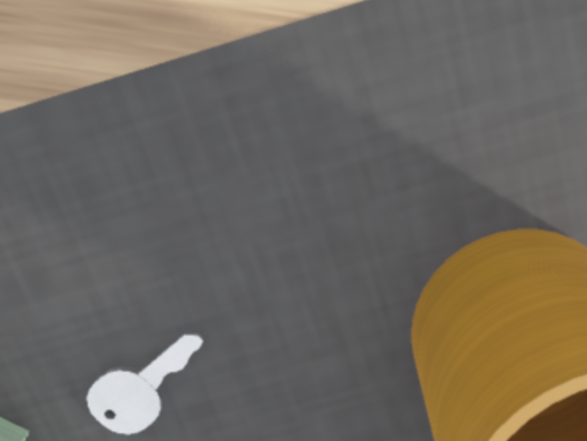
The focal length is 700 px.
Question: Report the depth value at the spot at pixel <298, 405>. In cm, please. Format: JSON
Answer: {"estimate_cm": 23.2}

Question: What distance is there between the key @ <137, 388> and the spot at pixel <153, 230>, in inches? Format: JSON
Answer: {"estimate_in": 2.1}

